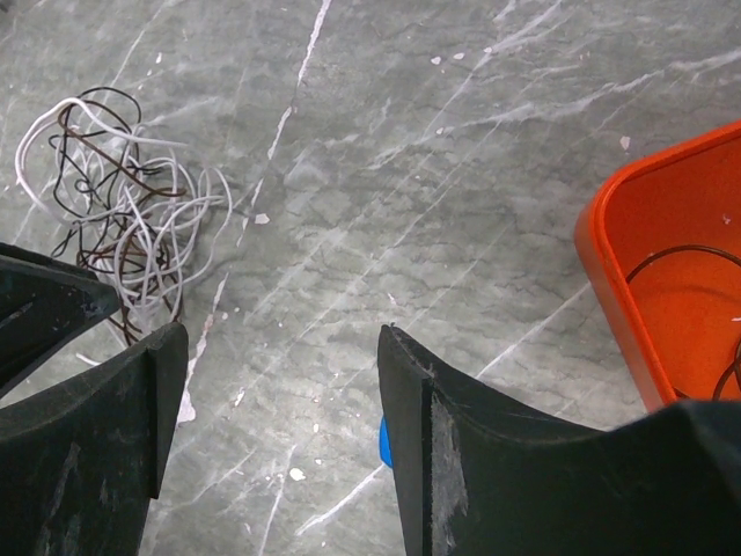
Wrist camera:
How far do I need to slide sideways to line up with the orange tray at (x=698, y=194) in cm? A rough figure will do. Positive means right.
17

